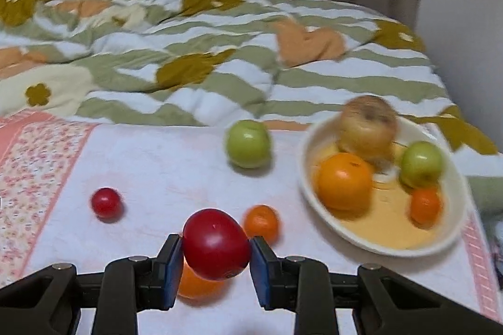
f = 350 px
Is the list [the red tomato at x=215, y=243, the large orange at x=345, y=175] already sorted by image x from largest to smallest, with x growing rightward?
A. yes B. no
B

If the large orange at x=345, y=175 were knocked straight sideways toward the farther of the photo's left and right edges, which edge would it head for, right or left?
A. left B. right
A

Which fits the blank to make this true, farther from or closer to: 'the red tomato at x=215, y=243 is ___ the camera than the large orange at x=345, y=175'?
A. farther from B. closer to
B

